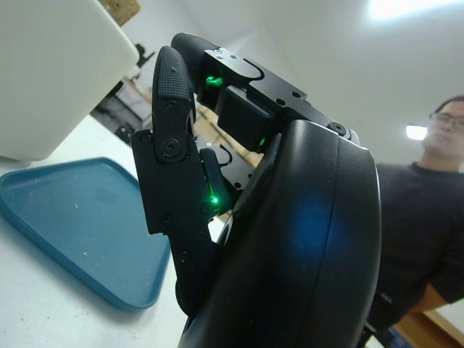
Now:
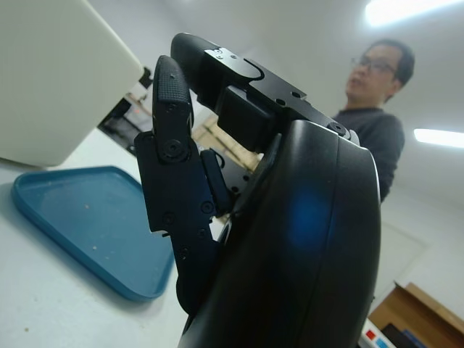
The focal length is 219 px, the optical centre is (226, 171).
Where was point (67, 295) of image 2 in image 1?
[56, 310]
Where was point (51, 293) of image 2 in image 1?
[38, 309]
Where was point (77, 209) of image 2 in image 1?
[66, 209]
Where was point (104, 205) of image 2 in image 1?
[95, 203]
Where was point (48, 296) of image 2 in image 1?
[36, 313]
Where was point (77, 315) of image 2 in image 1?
[67, 332]
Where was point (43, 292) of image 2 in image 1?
[30, 309]
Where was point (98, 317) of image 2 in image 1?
[89, 333]
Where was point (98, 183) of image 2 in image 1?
[88, 178]
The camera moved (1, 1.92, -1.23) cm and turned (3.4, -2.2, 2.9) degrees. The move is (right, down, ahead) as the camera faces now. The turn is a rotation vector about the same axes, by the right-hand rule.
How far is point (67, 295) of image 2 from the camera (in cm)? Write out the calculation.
Match in image 1: (56, 310)
Lens distortion: small
Without the rotation = (56, 310) rotated by (-3.4, 2.2, -2.9) degrees = (70, 333)
Disparity in y = 333 - 295 = 38 px
Pixels from centre = 333 - 171 = 162 px
Depth = (focal length * move down - pixels from centre * move ahead) / disparity = (219 * 1.92 - 162 * (-1.23)) / 38 = (420.48 - (-199.26)) / 38 = 619.74 / 38 = 16.3 cm
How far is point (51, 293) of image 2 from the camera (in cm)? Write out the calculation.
Match in image 1: (38, 309)
Lens distortion: too large to triangulate
Depth ~ 14.7 cm
